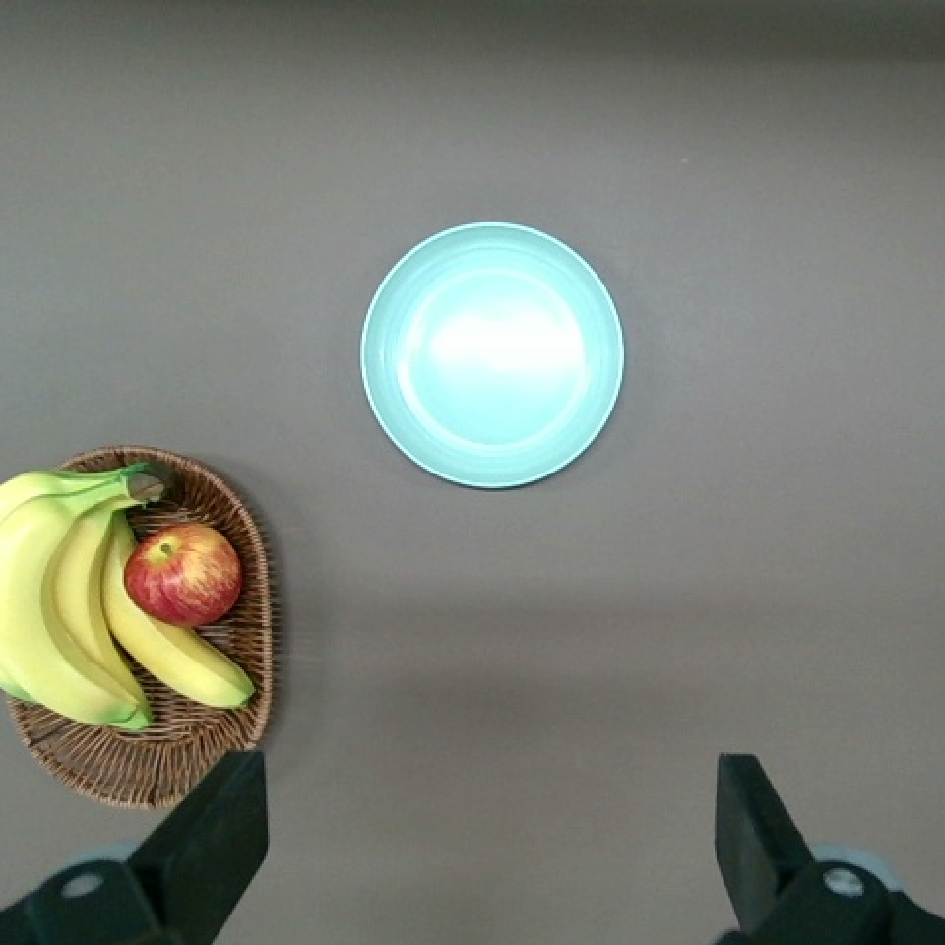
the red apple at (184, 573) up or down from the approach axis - down
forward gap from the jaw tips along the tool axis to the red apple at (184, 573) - 36.6cm
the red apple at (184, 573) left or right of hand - left
